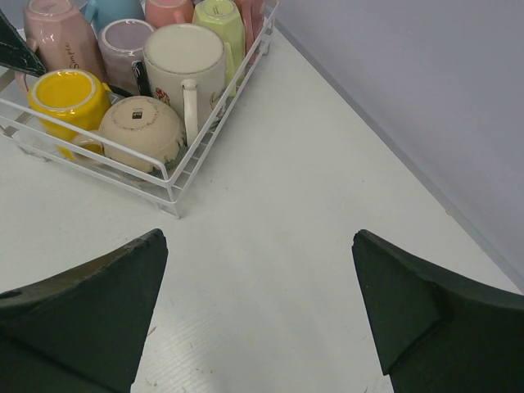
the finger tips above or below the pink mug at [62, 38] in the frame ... Below.
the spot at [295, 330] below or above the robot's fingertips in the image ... Below.
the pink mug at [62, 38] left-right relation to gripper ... Left.
